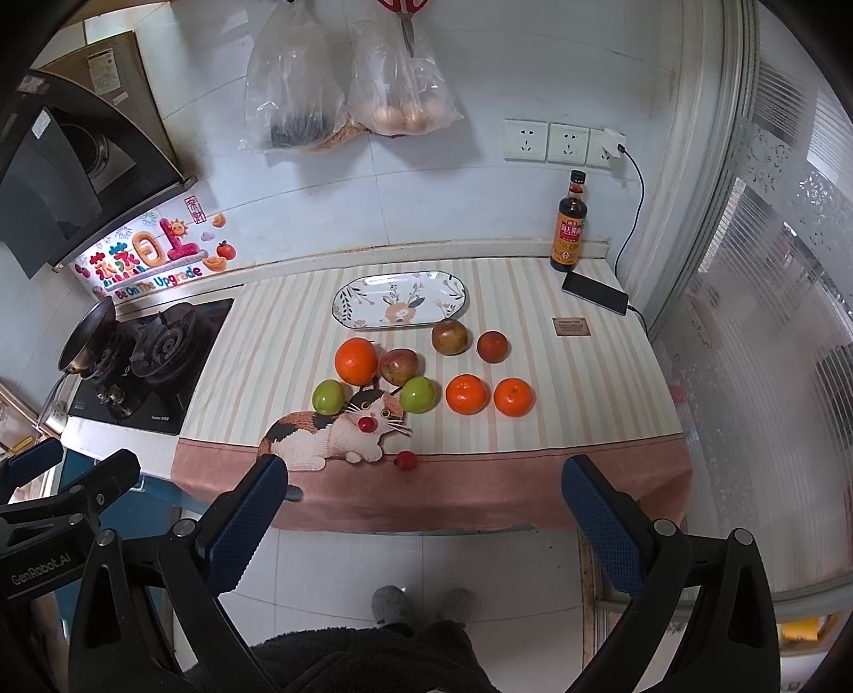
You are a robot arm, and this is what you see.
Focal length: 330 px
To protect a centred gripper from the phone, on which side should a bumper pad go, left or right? Right
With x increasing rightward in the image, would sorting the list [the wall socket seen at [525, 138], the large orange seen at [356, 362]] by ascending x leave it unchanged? No
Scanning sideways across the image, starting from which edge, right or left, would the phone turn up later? Left
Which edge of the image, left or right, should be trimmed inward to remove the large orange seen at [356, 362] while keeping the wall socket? Left
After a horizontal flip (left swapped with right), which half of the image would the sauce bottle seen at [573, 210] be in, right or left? Left
